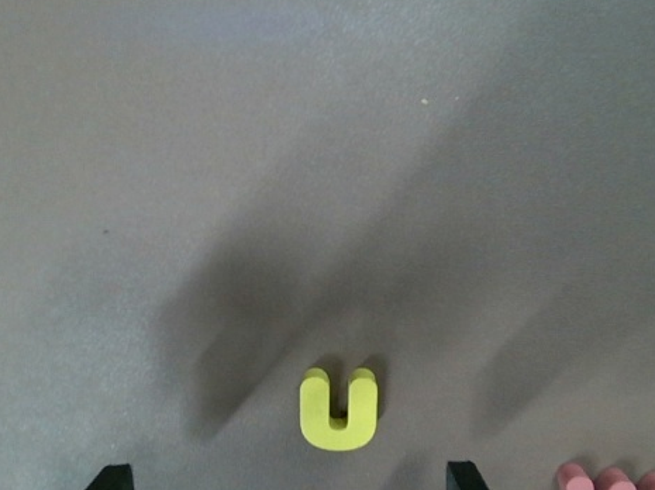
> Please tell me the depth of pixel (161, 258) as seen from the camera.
Close to 163 millimeters.
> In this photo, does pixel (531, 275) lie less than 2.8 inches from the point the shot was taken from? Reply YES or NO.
NO
